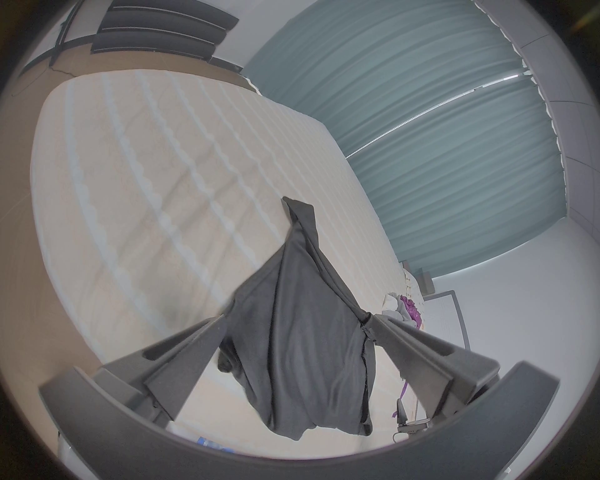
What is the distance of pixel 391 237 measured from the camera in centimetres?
161.1

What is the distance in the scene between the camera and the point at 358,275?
52.7 cm

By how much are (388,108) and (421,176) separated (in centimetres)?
67.7

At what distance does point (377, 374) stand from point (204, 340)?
61.7cm

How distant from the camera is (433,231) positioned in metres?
1.370

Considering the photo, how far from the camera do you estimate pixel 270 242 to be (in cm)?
28.4

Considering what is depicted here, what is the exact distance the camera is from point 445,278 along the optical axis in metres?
1.448

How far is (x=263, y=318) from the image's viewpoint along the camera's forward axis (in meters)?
0.215

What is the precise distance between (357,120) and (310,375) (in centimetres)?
172.7

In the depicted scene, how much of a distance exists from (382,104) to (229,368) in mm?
1799

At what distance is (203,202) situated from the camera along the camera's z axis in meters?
0.209

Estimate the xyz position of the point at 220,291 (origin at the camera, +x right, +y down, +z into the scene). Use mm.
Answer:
(-100, 65, 189)

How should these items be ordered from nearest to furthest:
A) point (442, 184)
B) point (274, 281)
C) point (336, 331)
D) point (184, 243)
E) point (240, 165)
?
point (184, 243)
point (274, 281)
point (240, 165)
point (336, 331)
point (442, 184)

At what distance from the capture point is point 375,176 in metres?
1.403

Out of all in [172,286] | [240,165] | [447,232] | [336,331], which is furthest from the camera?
[447,232]

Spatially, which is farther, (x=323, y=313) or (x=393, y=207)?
(x=393, y=207)

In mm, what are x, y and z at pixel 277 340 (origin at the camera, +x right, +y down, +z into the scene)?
(-31, 146, 211)

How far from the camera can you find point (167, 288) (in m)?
0.142

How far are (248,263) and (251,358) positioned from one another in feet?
0.431

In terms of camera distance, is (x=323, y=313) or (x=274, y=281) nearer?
(x=274, y=281)

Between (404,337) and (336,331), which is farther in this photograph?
(336,331)

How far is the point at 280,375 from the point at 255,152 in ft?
1.404

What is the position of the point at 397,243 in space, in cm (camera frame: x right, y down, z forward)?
(107.9, 3.9, 161.5)
